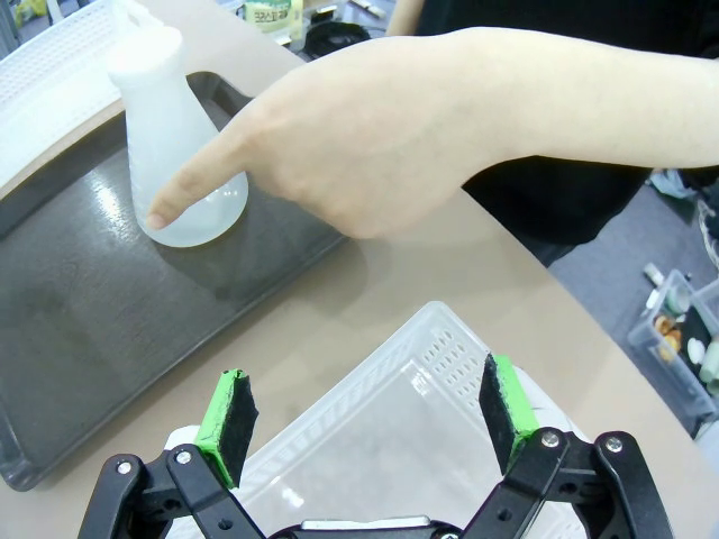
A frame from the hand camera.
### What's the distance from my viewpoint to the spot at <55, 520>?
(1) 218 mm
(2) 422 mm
1

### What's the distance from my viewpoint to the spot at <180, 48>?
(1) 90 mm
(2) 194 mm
2

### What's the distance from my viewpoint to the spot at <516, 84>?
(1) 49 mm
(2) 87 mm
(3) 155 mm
3

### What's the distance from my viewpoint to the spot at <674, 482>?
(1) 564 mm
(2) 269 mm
2

